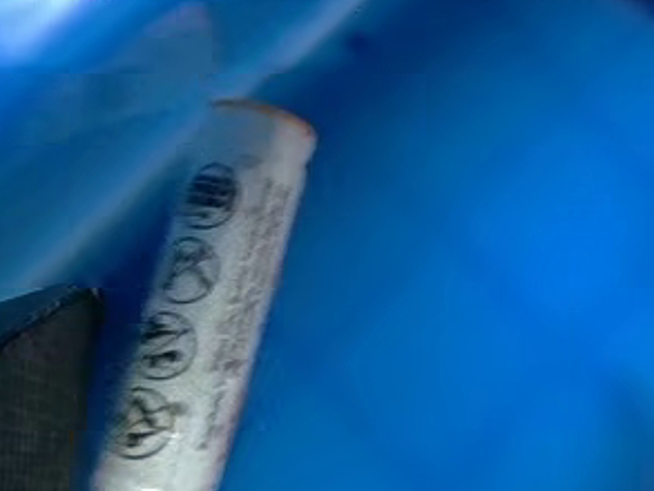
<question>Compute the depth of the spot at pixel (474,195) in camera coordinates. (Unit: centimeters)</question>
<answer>12 cm.</answer>
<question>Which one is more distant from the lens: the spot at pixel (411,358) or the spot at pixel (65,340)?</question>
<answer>Probably the spot at pixel (411,358).</answer>
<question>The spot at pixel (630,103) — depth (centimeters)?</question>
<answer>That's 14 cm.</answer>
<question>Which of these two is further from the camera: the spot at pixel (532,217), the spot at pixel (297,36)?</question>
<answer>It would be the spot at pixel (532,217).</answer>
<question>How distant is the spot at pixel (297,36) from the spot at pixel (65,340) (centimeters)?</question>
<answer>approx 4 cm</answer>
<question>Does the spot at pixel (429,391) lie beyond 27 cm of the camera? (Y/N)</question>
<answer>N.</answer>
